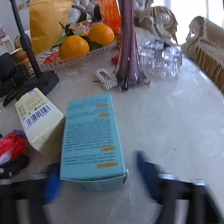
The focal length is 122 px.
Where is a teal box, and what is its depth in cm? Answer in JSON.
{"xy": [90, 137], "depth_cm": 9.8}
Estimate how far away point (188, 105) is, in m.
0.163
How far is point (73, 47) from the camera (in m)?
0.240
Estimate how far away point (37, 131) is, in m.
0.109
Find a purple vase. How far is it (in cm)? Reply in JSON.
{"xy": [130, 50], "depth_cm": 18.9}
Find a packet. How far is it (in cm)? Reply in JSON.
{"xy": [7, 147], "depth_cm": 10.6}
